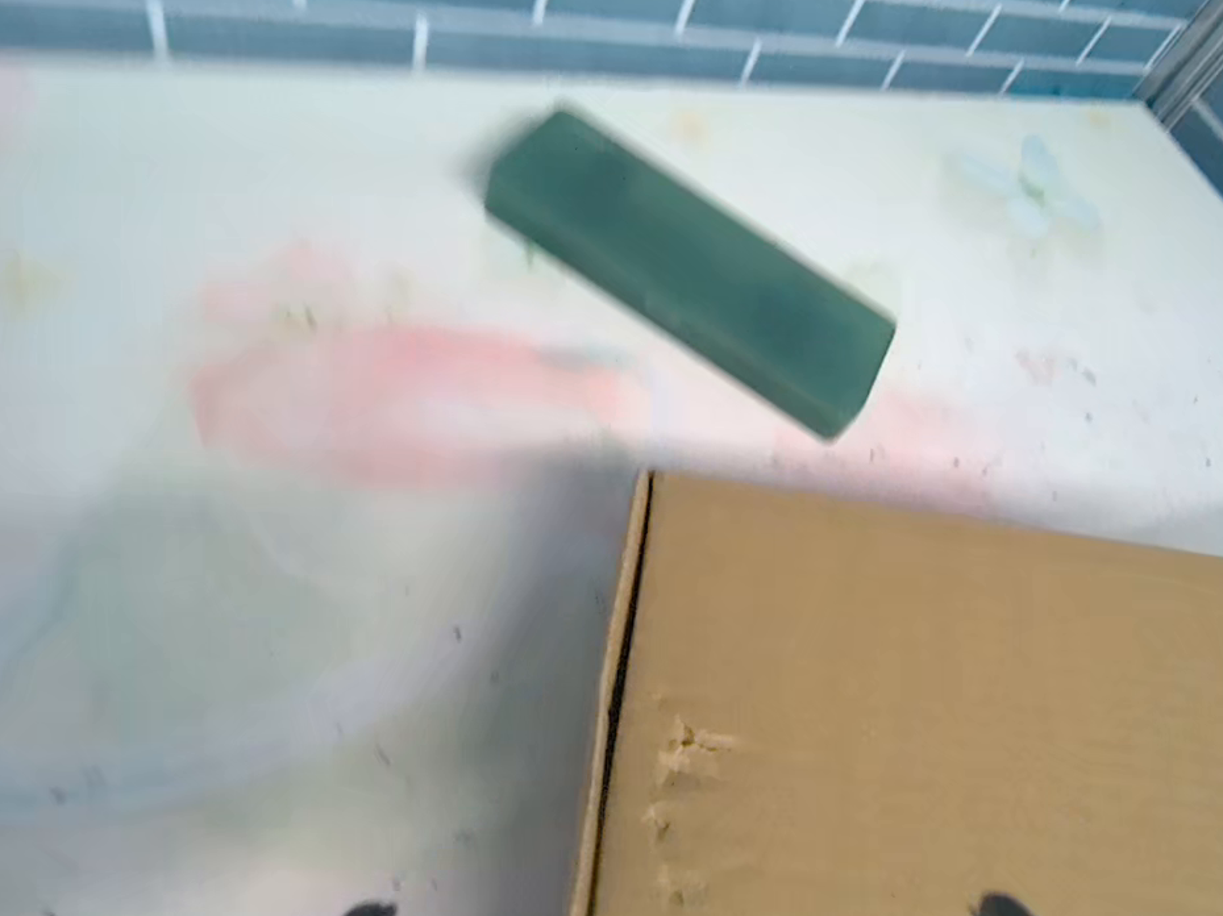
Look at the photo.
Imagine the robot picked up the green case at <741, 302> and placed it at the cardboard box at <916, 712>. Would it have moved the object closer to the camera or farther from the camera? closer
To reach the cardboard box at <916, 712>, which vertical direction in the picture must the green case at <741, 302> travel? down
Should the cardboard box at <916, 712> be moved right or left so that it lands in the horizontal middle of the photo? left
